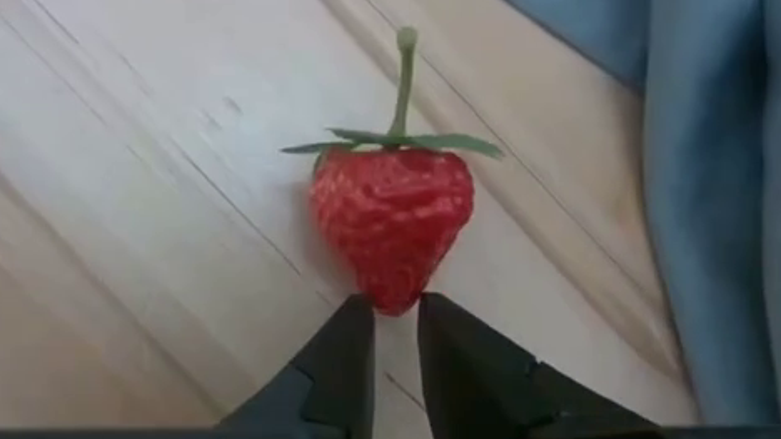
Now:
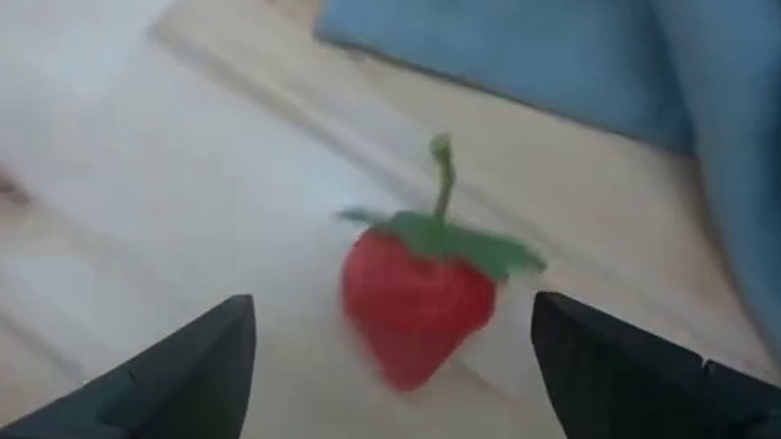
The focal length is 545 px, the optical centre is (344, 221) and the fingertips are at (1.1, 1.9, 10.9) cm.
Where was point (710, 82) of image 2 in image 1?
[677, 13]
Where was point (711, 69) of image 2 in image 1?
out of view
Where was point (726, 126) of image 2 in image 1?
[676, 62]
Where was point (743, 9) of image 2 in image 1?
out of view
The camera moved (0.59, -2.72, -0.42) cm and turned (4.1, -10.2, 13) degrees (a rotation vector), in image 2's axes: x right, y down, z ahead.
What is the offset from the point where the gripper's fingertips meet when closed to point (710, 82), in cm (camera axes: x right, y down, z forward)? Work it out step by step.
Same point in image 1: (677, 13)
Lens distortion: small
Corrected for the turn = (677, 13) rotated by (-4.1, 10.2, -13) degrees = (753, -54)
Disparity in y = -54 - 82 = -136 px
Pixels from centre = -54 - 221 = -275 px
Depth = (focal length · move down - pixels from centre · move ahead) / disparity = (545 · (-2.72) - (-275) · (-0.42)) / (-136) = (-1482.4 - 115.5) / (-136) = -1597.9 / (-136) = 11.7 cm
Right of the camera = (x - centre x) · depth / focal length = (710 - 344) · 11.7 / 545 = 7.9 cm
Down from the camera = (y - centre y) · depth / focal length = (82 - 221) · 11.7 / 545 = -3.0 cm
From the fingertips = (right, down, depth) - fingertips = (7.9, -3.0, 11.7) - (1.1, 1.9, 10.9) = (6.8, -4.9, 0.8) cm
Would closing now pinch that exact spot? no
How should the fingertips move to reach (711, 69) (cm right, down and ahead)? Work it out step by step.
Same point in image 1: out of view, so can't triangulate
Estimated depth ≈ 11.6 cm
Right of the camera = (x - centre x) · depth / focal length = (711 - 344) · 11.6 / 545 = 7.8 cm
Down from the camera = (y - centre y) · depth / focal length = (69 - 221) · 11.6 / 545 = -3.2 cm
From the fingertips = (right, down, depth) - fingertips = (7.8, -3.2, 11.6) - (1.1, 1.9, 10.9) = (6.7, -5.1, 0.7) cm
Would closing now pinch that exact spot? no
